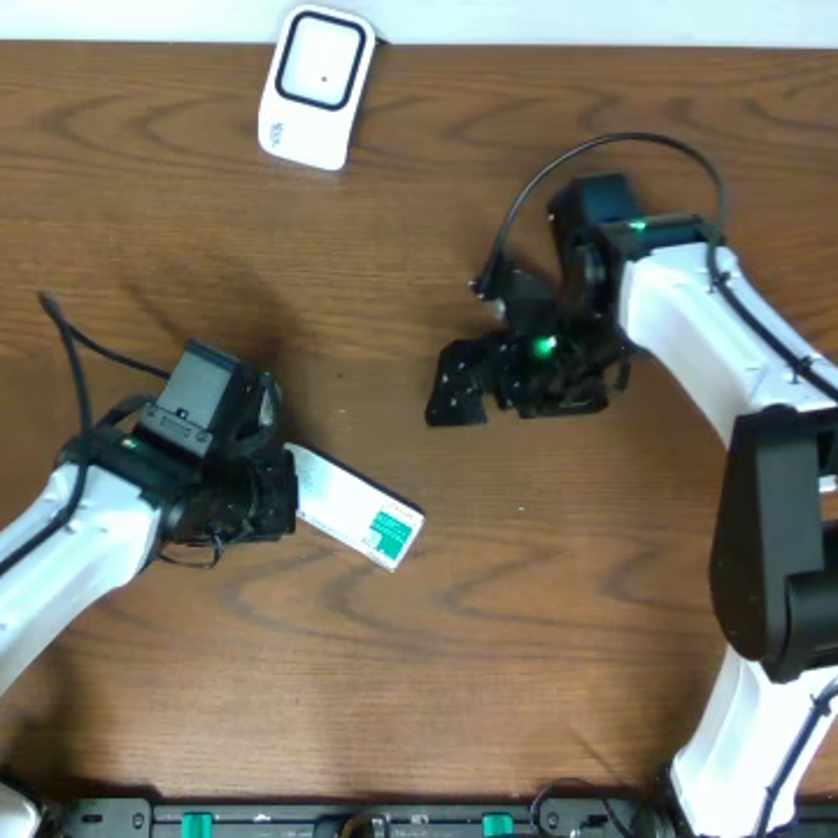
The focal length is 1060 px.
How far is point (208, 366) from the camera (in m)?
0.68
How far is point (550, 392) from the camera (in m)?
0.81
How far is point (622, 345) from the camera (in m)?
0.75
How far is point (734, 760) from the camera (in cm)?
61.5
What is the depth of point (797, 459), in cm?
48.9
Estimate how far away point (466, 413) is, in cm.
81.3
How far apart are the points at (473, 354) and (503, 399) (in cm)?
4.8
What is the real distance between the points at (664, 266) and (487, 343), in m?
0.20
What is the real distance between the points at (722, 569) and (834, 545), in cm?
5.4
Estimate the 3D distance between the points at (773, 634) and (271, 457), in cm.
37.8
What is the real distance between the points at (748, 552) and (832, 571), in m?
0.04
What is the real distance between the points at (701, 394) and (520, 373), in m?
0.23
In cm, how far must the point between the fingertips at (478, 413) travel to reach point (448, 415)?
6.6
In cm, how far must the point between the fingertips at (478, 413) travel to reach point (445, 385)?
6.8
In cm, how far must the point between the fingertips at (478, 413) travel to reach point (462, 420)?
9.5
